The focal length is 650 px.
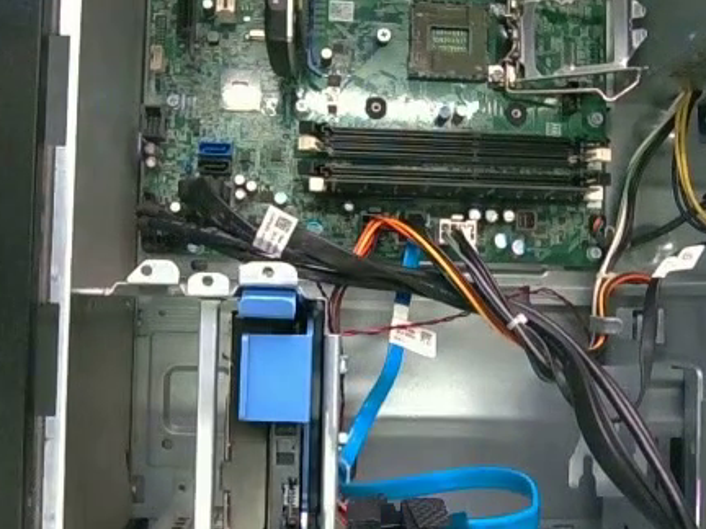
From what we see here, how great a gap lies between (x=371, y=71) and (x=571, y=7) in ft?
0.374

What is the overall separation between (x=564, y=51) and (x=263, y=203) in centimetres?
18.0

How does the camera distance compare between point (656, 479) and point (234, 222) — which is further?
point (234, 222)

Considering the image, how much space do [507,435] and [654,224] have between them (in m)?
0.142

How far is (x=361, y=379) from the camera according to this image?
1.142ft

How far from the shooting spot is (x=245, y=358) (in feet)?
0.630

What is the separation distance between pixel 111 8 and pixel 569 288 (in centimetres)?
26.2

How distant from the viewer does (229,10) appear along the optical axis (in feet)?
1.074

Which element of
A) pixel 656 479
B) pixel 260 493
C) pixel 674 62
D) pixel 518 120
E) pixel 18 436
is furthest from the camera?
pixel 518 120

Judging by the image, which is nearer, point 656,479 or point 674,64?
point 656,479

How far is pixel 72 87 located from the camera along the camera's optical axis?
185 millimetres

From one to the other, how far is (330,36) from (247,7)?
0.151ft

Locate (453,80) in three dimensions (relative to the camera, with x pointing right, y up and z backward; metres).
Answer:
(0.053, 0.097, -0.345)

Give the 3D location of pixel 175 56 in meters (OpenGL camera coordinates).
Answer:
(-0.092, 0.108, -0.338)

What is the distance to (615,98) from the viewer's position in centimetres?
32.9

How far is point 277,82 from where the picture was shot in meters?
0.341

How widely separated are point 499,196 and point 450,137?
1.56 inches

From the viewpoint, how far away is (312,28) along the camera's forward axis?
0.338m

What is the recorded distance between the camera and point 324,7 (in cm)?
34.6

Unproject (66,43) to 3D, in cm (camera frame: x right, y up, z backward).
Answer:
(-8.2, 6.3, -18.5)

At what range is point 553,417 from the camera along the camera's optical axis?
1.170 feet

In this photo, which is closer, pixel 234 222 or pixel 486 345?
pixel 234 222

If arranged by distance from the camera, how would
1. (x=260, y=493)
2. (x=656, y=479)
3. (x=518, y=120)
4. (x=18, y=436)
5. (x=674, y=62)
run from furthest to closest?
(x=518, y=120) > (x=674, y=62) > (x=656, y=479) > (x=260, y=493) > (x=18, y=436)
